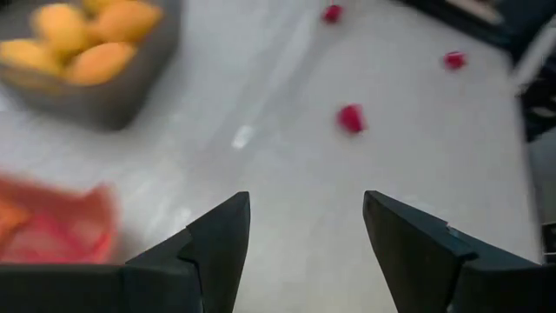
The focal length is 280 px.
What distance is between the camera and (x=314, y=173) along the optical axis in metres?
0.330

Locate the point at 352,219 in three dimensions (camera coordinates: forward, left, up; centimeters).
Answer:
(31.4, -8.0, -6.7)

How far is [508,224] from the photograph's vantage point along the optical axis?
36.9 cm

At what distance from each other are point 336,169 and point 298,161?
4.8 centimetres

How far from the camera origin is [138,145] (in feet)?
0.956

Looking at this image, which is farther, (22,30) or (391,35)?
(391,35)

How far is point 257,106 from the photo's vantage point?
13.95 inches

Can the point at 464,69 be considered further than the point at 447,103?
Yes

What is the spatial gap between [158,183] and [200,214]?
0.170 feet

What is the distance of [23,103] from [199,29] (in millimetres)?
222

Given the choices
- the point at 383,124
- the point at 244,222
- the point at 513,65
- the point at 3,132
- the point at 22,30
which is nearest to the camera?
the point at 244,222

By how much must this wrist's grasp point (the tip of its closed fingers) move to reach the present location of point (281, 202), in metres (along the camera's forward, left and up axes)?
(0.193, 0.008, -0.027)

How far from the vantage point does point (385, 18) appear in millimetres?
528

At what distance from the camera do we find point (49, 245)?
228 millimetres

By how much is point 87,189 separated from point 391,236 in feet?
0.905

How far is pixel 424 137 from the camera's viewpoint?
40.5 centimetres

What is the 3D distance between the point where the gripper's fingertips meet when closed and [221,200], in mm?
192

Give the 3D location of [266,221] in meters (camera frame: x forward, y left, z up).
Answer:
(0.289, 0.015, -0.063)

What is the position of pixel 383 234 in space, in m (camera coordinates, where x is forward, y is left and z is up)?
(0.089, -0.033, -0.024)

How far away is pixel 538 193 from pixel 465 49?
0.989ft

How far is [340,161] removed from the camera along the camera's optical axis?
34.8 cm

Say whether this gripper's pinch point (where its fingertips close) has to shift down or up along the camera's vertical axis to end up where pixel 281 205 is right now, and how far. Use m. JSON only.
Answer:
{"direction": "down", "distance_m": 0.030}

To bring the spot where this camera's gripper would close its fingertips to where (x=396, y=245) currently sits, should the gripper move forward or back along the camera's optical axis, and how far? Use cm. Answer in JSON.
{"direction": "back", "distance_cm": 2.8}

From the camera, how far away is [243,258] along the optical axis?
95 mm

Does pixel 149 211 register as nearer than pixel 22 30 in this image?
Yes

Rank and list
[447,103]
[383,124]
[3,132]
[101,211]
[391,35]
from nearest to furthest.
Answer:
[101,211]
[3,132]
[383,124]
[447,103]
[391,35]

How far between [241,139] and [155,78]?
0.397 ft
